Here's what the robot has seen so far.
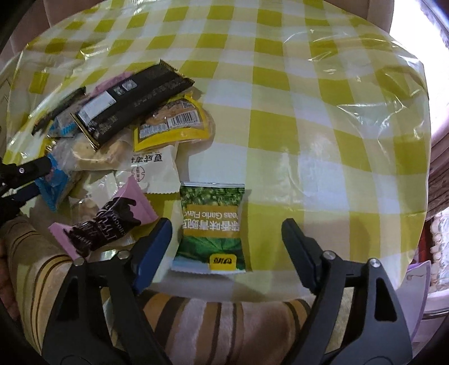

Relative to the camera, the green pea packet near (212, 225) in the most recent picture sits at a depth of 0.123 m.
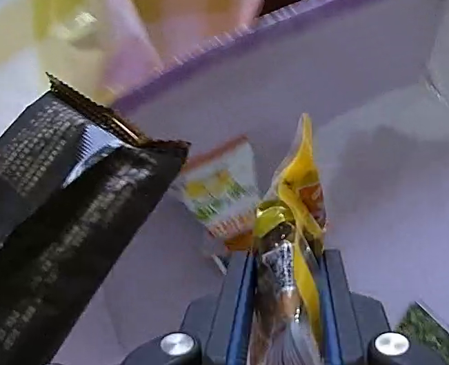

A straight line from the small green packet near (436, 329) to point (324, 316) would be 0.179 m long.
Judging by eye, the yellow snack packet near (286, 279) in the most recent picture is 0.107 m from the camera.
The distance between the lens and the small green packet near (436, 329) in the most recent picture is 0.225 m.
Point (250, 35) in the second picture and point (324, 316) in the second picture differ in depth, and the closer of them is point (324, 316) in the second picture.
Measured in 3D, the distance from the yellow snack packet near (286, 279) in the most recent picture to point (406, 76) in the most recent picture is 0.223 m.
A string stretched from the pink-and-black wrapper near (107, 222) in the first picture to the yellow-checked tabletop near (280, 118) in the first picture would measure 0.199 m.
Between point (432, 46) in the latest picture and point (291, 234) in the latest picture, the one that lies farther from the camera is point (432, 46) in the latest picture.
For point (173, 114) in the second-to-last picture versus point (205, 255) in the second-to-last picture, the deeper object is point (173, 114) in the second-to-last picture.
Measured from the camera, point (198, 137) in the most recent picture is 0.253 m away.
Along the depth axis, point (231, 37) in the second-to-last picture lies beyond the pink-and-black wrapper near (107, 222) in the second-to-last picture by 0.165 m.
